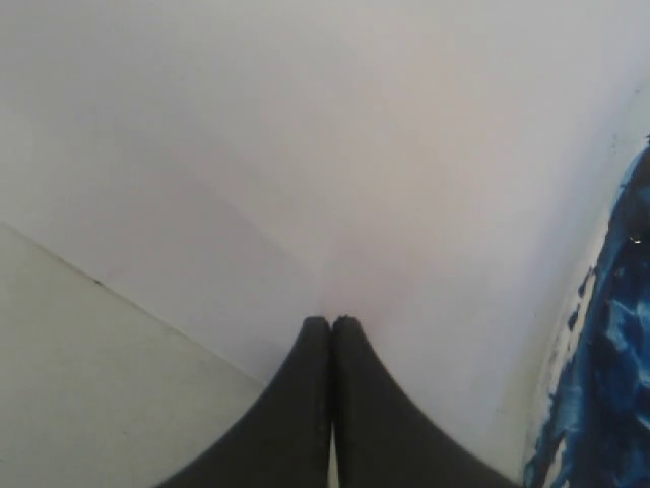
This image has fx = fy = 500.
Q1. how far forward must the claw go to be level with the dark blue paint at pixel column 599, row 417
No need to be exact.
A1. Around 26 mm

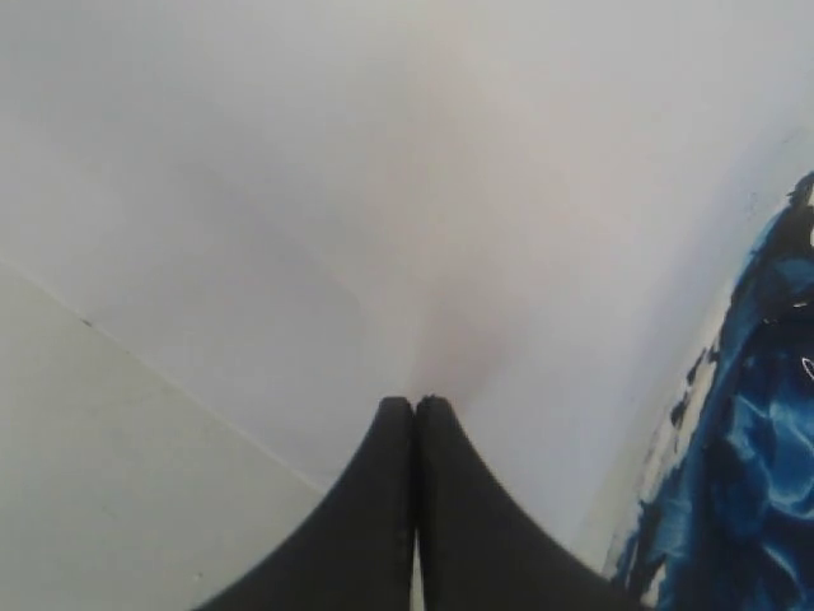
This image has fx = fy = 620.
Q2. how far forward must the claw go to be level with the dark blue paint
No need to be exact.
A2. Around 27 mm

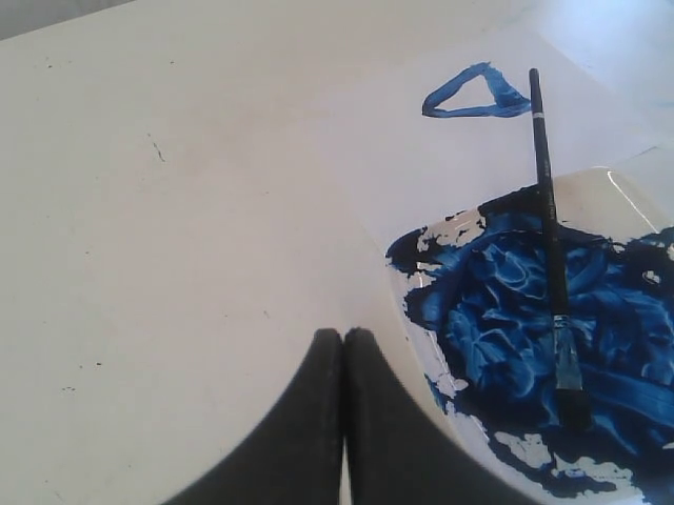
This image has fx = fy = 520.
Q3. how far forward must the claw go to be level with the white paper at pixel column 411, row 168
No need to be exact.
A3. Around 362 mm

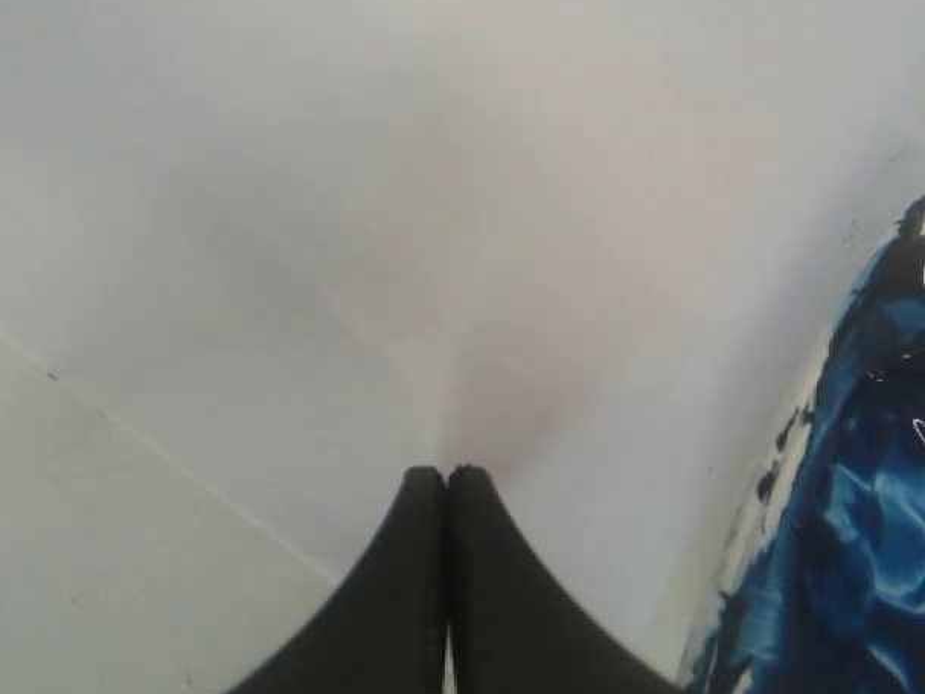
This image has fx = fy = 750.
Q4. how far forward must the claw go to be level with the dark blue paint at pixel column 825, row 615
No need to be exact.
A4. Around 26 mm

